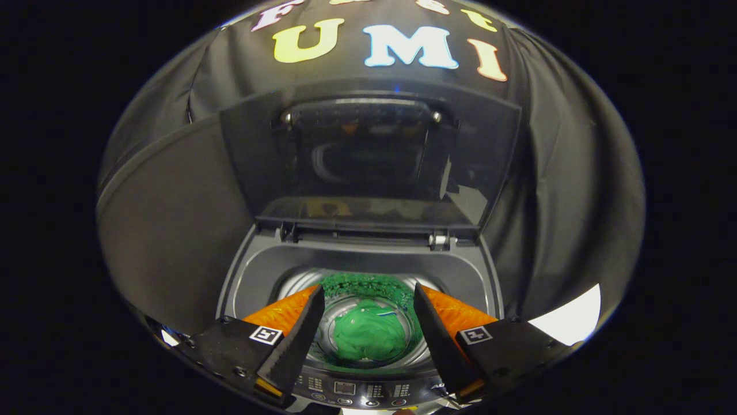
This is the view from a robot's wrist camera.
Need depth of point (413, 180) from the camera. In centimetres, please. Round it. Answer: approximately 25 centimetres
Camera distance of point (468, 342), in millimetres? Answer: approximately 58 millimetres
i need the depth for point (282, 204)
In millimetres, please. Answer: approximately 290 millimetres
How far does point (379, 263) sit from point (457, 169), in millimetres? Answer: approximately 192 millimetres
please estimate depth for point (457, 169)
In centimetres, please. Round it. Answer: approximately 23 centimetres
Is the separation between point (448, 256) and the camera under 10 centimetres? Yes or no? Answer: no
